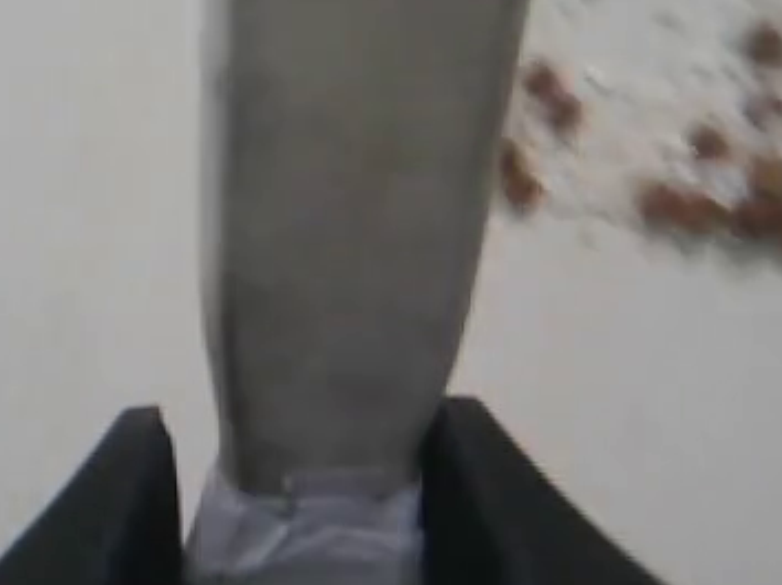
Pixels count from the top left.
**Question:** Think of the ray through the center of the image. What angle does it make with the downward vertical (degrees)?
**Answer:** 21 deg

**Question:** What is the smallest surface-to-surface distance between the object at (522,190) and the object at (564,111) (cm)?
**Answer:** 0.8 cm

